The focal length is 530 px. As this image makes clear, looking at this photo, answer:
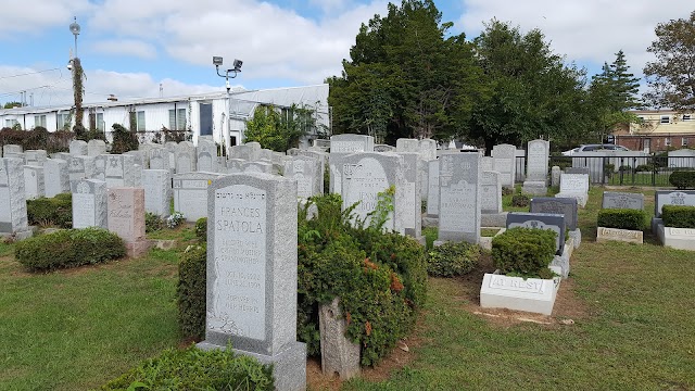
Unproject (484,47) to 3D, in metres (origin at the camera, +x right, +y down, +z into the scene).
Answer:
(10.91, -11.78, 42.00)

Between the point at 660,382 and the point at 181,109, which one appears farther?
the point at 181,109

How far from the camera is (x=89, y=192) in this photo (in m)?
10.5

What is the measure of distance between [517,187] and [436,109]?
38.7 feet

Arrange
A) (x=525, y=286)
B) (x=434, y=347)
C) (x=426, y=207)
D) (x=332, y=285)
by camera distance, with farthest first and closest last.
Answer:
1. (x=426, y=207)
2. (x=525, y=286)
3. (x=434, y=347)
4. (x=332, y=285)

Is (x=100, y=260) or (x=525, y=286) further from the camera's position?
(x=100, y=260)

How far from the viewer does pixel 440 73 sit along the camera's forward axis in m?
31.2

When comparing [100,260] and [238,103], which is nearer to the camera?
[100,260]

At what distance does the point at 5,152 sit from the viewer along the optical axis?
26.0m

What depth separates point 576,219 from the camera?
10.6 meters

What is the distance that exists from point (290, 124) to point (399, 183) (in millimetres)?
25789

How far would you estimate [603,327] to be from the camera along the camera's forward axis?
20.2 feet

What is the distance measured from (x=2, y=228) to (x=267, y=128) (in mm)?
20205

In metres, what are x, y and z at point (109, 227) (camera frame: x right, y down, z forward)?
(-4.59, 0.62, 10.17)

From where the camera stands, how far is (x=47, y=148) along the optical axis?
3166cm

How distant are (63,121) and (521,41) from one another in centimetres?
3501

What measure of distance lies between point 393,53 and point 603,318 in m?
27.3

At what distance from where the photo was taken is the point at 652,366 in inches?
197

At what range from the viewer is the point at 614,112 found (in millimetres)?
55406

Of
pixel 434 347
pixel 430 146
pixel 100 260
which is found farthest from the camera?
pixel 430 146

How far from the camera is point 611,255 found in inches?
385

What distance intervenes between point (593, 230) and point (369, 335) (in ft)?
30.6

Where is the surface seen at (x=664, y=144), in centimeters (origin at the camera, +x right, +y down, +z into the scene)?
(3669, -585, 6128)
